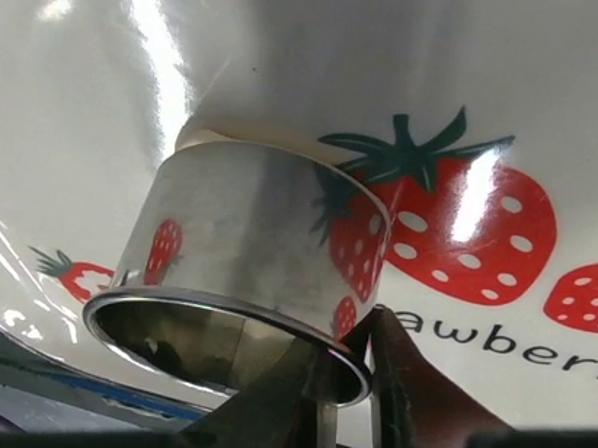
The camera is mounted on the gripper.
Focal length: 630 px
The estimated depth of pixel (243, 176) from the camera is 122 mm.
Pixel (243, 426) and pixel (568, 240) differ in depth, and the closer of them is pixel (243, 426).
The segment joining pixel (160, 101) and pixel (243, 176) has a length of 25 mm.
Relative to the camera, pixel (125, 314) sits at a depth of 139 mm.
